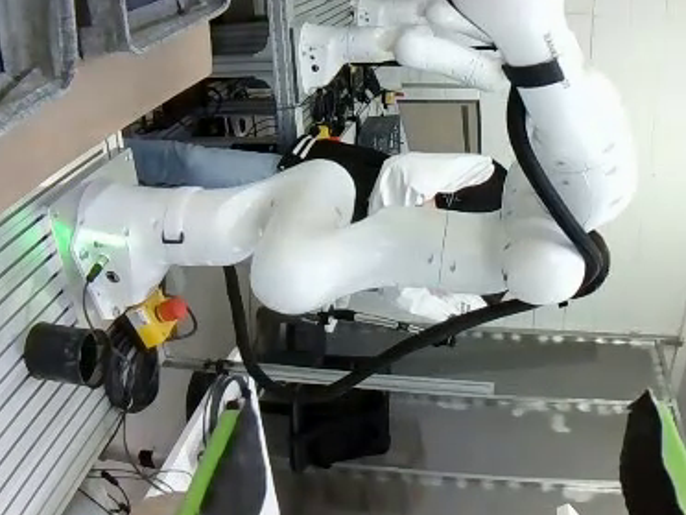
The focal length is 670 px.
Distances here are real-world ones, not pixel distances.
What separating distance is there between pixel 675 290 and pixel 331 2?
2973mm

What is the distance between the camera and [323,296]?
836 millimetres

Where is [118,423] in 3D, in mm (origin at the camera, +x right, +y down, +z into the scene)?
(-396, 289, 1108)

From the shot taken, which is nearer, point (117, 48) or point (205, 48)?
point (117, 48)

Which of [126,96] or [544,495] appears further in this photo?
[544,495]

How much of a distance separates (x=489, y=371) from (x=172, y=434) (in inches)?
121.05

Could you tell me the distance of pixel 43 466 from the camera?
0.89 meters

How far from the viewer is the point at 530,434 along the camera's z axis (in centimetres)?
374.2

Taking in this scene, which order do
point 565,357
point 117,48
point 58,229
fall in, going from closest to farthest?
point 117,48, point 58,229, point 565,357

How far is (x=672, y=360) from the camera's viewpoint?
4.10m

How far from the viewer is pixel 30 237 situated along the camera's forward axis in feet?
2.79

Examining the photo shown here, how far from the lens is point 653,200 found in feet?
11.84

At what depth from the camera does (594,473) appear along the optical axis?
3494mm

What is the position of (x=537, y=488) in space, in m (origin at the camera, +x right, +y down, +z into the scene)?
(1.060, 1.287, 3.455)

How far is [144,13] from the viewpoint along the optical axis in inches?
31.80

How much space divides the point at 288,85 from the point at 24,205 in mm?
1256

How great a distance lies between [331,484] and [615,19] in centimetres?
292.2

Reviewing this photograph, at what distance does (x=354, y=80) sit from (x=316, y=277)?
5.937 ft

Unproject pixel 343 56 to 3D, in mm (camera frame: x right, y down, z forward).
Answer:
(-3, -654, 2117)

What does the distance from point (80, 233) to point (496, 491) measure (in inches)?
122.16

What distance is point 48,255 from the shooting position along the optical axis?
89.5cm

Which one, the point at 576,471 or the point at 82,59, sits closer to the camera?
the point at 82,59

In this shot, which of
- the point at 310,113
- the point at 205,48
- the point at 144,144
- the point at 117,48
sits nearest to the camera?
the point at 117,48
